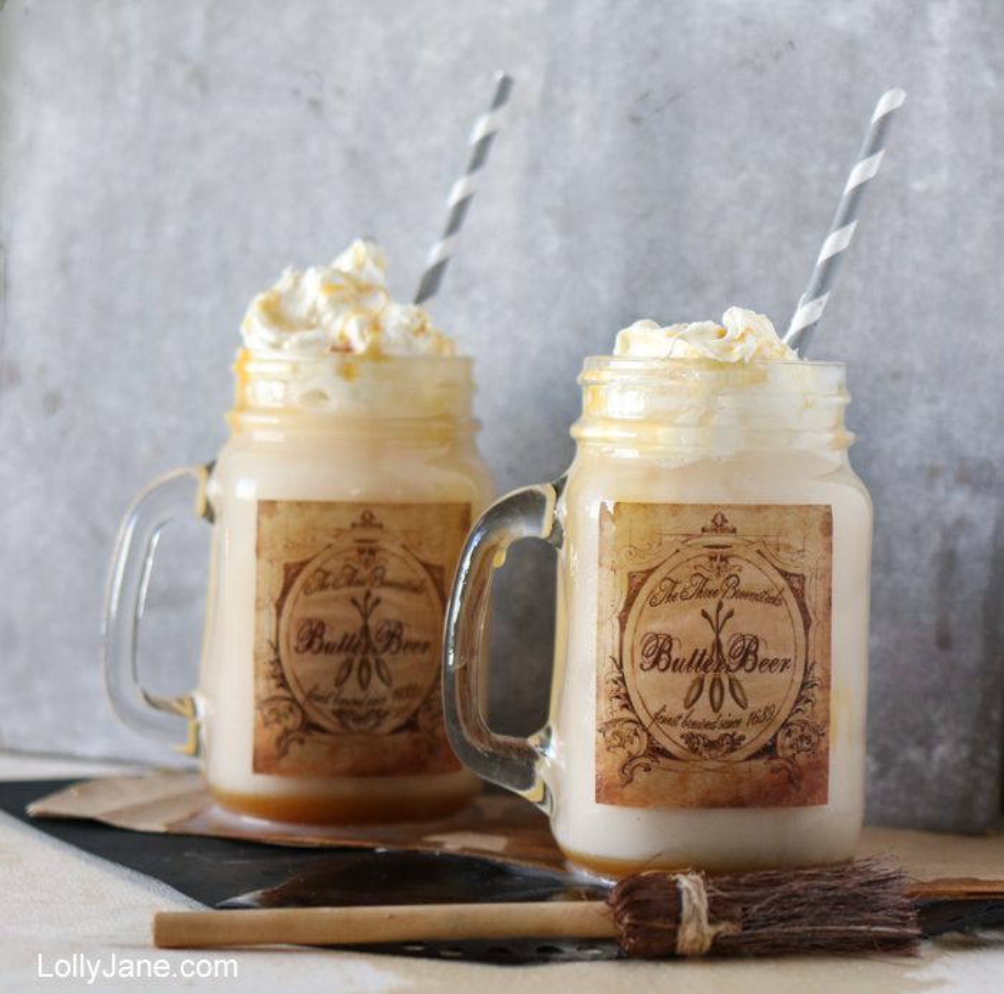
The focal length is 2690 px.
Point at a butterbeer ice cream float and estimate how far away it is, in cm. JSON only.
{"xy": [323, 550], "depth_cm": 73.5}
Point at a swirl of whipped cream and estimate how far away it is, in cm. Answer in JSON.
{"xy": [340, 313], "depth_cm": 74.8}
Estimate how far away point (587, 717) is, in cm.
67.9
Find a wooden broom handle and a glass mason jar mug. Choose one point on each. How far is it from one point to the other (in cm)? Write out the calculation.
Wooden broom handle: pixel (382, 923), depth ≈ 63.4 cm
Glass mason jar mug: pixel (689, 620), depth ≈ 66.8 cm
Offset across the image ≈ 10.2 cm
Depth offset = 66.8 − 63.4 = 3.4 cm
Total distance = √(offset across the image² + depth offset²) = √(10.2² + 3.4²) = 10.8 cm
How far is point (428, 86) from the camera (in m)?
0.812
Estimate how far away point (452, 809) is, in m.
0.759
